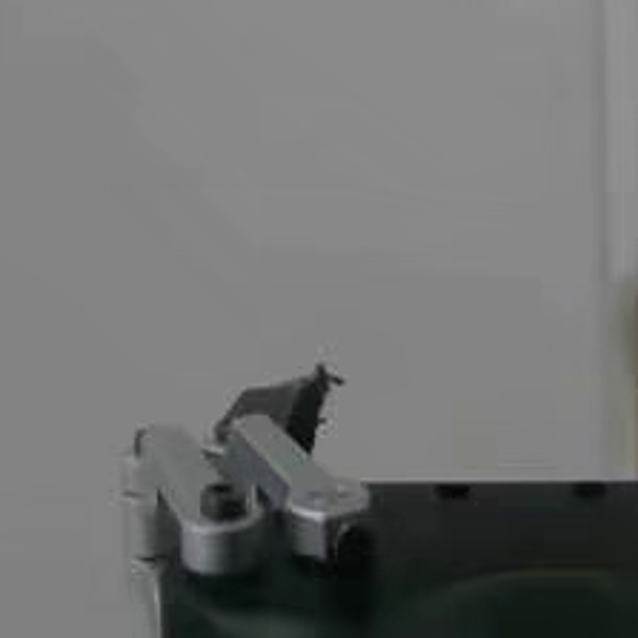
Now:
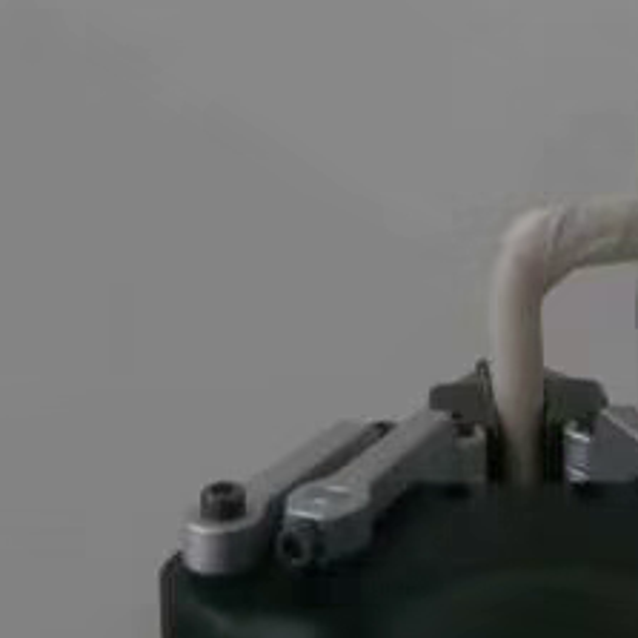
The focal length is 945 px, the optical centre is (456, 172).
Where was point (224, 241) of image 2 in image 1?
[56, 284]
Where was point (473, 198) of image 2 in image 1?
[293, 260]
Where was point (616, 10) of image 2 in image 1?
[435, 101]
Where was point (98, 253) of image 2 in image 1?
out of view
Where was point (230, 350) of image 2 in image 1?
[50, 388]
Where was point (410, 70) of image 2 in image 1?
[246, 139]
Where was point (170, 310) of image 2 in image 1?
out of view
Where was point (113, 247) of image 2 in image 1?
out of view
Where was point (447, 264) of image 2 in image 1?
[264, 319]
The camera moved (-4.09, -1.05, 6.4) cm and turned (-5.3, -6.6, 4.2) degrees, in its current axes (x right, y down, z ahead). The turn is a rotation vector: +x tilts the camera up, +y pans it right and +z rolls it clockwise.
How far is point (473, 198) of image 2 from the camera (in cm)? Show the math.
In image 1: (293, 260)
Lens distortion: small
Corrected for the turn = (293, 260) rotated by (5.3, 6.6, -4.2) degrees = (407, 179)
Parallax in x = 407 − 473 = -66 px
Pixels from centre = 407 − 456 = -49 px
Depth = (focal length × move right − pixels from centre × move ahead) ÷ parallax = (945 × (-4.09) − (-49) × 6.4) ÷ (-66) = (-3865.05 − (-313.6)) ÷ (-66) = -3551.45 ÷ (-66) = 53.8 cm
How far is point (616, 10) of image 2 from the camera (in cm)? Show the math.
In image 1: (435, 101)
Lens distortion: small
Corrected for the turn = (435, 101) rotated by (5.3, 6.6, -4.2) degrees = (536, 9)
Parallax in x = 536 − 616 = -80 px
Pixels from centre = 536 − 456 = 80 px
Depth = (focal length × move right − pixels from centre × move ahead) ÷ parallax = (945 × (-4.09) − 80 × 6.4) ÷ (-80) = (-3865.05 − 512) ÷ (-80) = -4377.05 ÷ (-80) = 54.7 cm
